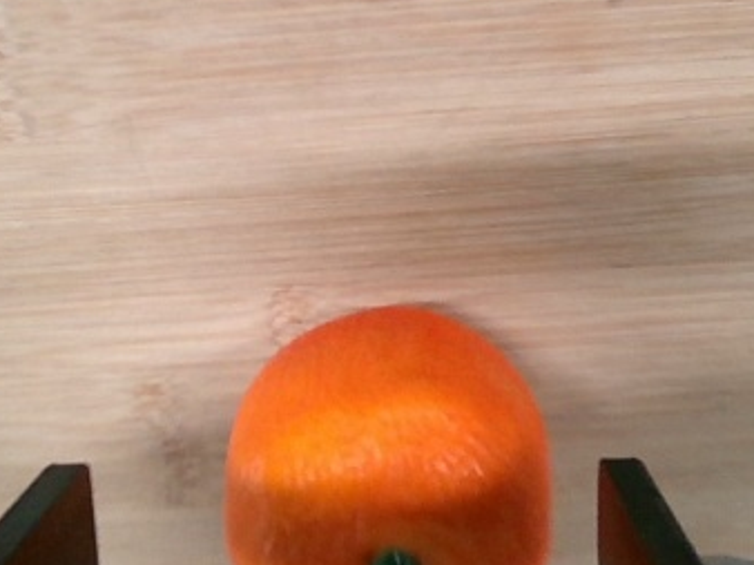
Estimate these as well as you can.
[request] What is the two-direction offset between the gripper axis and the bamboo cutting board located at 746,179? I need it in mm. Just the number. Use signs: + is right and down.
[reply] 86, -62
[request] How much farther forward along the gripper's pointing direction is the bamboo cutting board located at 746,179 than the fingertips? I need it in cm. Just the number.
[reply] 3.3
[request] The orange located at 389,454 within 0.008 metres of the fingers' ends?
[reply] No
